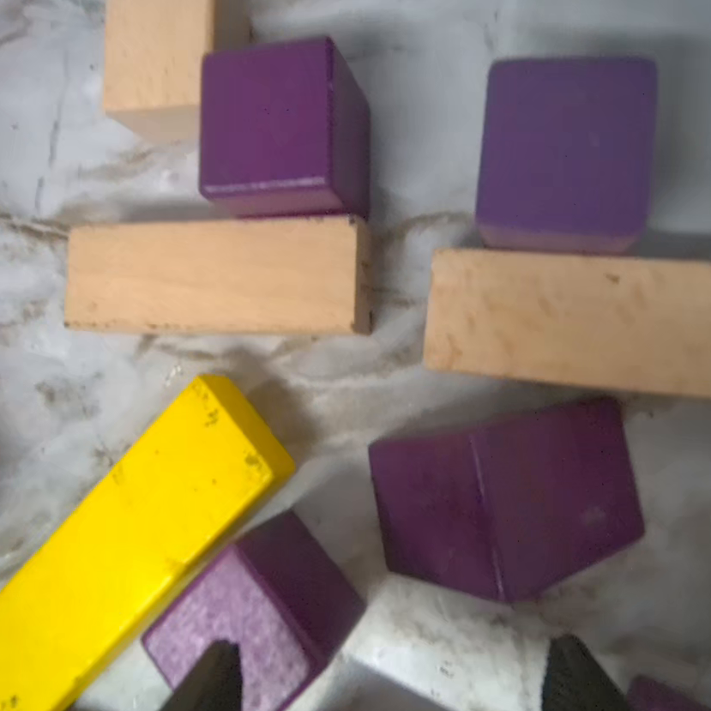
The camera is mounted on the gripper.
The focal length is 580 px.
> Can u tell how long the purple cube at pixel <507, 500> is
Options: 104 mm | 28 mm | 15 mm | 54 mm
54 mm
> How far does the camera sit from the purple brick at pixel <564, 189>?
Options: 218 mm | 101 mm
101 mm
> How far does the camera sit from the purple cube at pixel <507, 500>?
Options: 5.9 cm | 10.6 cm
10.6 cm
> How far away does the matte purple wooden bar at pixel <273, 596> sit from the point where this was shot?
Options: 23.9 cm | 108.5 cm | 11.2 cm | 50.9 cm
11.2 cm
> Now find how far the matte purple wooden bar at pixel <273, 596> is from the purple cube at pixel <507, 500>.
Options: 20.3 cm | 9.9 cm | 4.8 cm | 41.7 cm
4.8 cm
